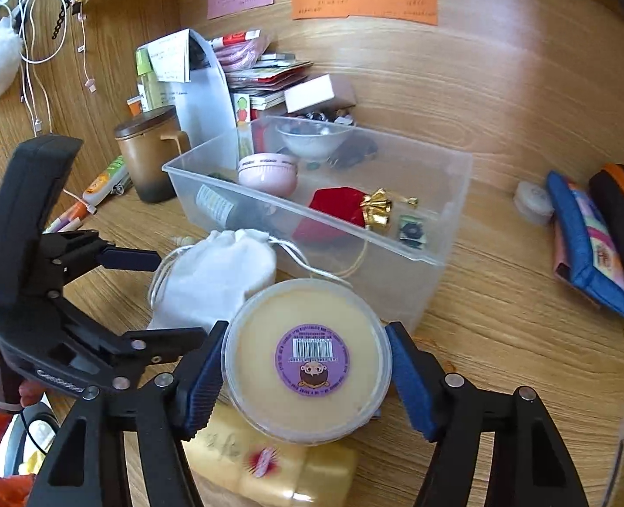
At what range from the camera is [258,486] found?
9.2cm

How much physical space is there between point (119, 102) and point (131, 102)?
2.4 centimetres

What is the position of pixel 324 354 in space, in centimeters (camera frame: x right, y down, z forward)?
(0.5, 3.9, 10.0)

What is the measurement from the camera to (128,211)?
31.1 cm

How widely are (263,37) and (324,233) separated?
33.3 cm

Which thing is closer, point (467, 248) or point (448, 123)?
point (467, 248)

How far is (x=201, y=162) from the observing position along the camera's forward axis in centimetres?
26.4

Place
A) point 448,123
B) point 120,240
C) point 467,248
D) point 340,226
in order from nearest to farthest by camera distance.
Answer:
point 340,226
point 467,248
point 120,240
point 448,123

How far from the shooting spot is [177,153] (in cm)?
29.0

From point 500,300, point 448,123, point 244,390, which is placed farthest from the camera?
point 448,123

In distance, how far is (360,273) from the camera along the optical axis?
16.1 cm

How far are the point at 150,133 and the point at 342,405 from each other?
0.324 m

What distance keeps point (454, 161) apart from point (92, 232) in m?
0.330

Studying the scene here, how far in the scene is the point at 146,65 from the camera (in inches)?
10.87

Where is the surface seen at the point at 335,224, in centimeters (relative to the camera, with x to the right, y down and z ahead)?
(1.2, -1.6, 14.5)

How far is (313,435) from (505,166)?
1.276 ft

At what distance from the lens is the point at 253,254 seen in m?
0.166

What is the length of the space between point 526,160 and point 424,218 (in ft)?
0.652

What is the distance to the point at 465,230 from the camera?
25.3 centimetres

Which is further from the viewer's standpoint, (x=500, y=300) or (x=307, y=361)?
(x=500, y=300)

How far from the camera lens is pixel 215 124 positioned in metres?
0.336

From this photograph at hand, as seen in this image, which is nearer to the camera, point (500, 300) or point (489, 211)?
point (500, 300)

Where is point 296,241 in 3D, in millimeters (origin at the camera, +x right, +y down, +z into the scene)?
(-10, -8, 180)
